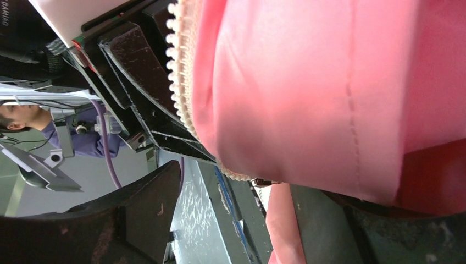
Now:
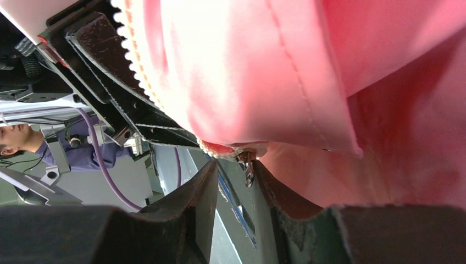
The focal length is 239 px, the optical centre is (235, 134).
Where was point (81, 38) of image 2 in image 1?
[114, 47]
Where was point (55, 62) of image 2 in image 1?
[84, 67]
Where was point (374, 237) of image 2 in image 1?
on the gripper
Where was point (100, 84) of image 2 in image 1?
[123, 91]
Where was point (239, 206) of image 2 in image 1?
[240, 220]
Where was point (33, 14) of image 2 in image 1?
[70, 19]
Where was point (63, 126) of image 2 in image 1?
[73, 111]
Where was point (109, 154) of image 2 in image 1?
[114, 145]
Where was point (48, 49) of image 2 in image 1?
[80, 54]
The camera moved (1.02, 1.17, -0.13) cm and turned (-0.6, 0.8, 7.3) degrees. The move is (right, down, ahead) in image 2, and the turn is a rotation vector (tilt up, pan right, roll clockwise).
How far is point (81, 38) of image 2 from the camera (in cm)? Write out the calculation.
Match in image 1: (114, 47)
Lens distortion: small
Without the rotation = (114, 47) rotated by (0.6, -0.8, -7.3) degrees = (99, 60)
Disparity in y = 60 - 38 = 22 px
Pixels from centre = 60 - 134 = -74 px
Depth = (focal length * move down - pixels from centre * move ahead) / disparity = (239 * 1.17 - (-74) * (-0.13)) / 22 = (279.63 - 9.62) / 22 = 270.01 / 22 = 12.3 cm
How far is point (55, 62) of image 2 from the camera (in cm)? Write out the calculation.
Match in image 1: (84, 67)
Lens distortion: small
Without the rotation = (84, 67) rotated by (0.6, -0.8, -7.3) degrees = (71, 84)
Disparity in y = 84 - 62 = 22 px
Pixels from centre = 84 - 134 = -50 px
Depth = (focal length * move down - pixels from centre * move ahead) / disparity = (239 * 1.17 - (-50) * (-0.13)) / 22 = (279.63 - 6.5) / 22 = 273.13 / 22 = 12.4 cm
